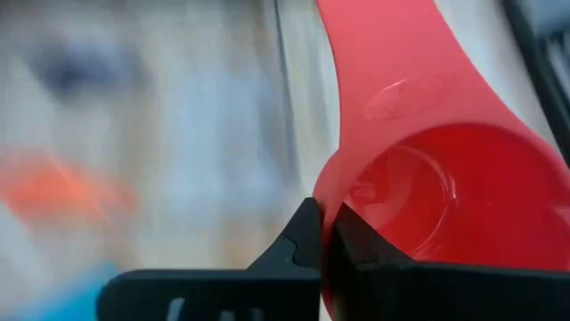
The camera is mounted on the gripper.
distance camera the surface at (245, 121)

The camera is 0.387 metres from the surface at (245, 121).

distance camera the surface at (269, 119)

The camera is 0.387 metres from the surface at (269, 119).

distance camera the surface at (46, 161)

The camera is 0.374 metres from the surface at (46, 161).

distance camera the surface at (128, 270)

The camera is 0.318 metres from the surface at (128, 270).

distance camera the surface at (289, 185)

The camera is 0.350 metres from the surface at (289, 185).

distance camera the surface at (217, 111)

The camera is 0.395 metres from the surface at (217, 111).

